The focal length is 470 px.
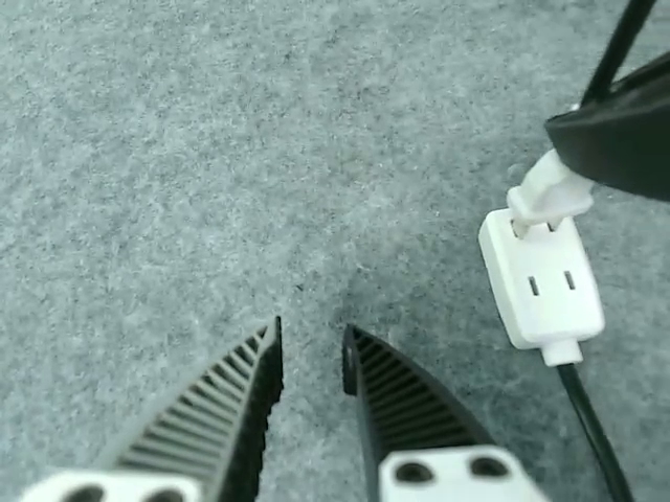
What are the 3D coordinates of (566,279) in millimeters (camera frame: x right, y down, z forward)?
(74, 10, 146)

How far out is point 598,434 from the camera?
143 millimetres

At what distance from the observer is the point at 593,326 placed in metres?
0.14

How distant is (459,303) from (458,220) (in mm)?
32

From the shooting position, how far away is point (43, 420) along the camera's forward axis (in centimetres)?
17.2

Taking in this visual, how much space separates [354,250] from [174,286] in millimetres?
71

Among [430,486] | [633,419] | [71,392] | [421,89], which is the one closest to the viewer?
[430,486]

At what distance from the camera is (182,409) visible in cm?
9.1

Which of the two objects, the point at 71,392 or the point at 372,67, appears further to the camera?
the point at 372,67

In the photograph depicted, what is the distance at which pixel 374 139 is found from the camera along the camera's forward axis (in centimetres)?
19.5

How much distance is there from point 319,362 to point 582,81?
15.1cm

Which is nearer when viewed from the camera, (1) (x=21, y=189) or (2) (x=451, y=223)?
(2) (x=451, y=223)

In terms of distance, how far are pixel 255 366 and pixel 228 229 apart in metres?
0.09

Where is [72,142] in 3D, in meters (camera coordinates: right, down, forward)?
(-0.114, -0.047, 0.217)

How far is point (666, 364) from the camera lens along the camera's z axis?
0.493 feet

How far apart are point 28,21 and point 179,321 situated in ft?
0.64

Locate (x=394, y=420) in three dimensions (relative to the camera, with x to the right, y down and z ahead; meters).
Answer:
(0.013, 0.033, 0.089)

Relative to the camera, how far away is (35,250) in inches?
7.82

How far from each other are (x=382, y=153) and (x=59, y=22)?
0.19 metres

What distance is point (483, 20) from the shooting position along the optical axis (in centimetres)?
20.8

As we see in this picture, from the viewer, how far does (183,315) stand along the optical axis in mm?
179

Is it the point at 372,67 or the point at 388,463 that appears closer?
the point at 388,463

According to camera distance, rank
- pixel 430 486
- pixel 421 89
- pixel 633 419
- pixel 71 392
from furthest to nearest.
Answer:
pixel 421 89 → pixel 71 392 → pixel 633 419 → pixel 430 486
